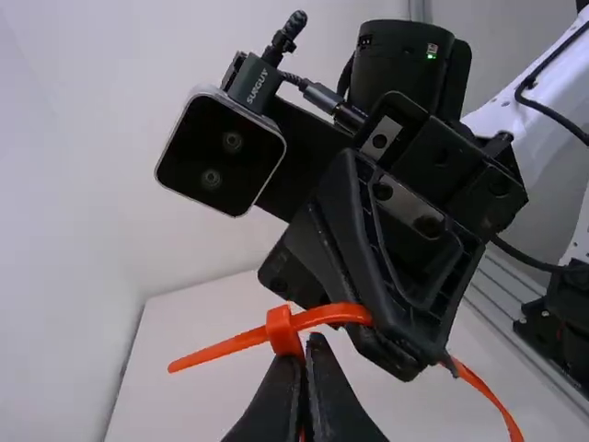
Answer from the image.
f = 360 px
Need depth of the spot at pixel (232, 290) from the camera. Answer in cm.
89.1 centimetres.
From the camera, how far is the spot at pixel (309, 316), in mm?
83 millimetres.
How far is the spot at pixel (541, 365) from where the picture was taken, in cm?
52.1 centimetres.
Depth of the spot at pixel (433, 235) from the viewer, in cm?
13.3 centimetres.
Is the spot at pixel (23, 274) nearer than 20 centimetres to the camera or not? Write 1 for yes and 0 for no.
0
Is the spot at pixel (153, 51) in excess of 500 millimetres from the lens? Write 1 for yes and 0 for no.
1
